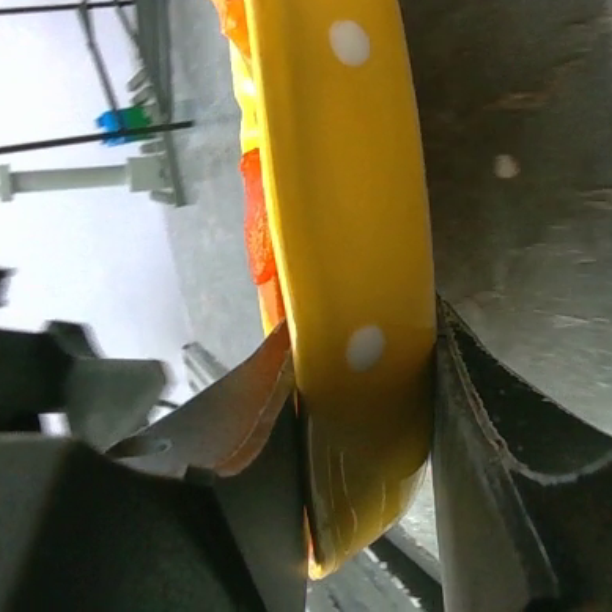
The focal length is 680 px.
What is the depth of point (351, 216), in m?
0.10
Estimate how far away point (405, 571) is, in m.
0.30
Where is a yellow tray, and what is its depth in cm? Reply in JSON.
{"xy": [324, 92], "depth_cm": 9.7}
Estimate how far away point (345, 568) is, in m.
0.38
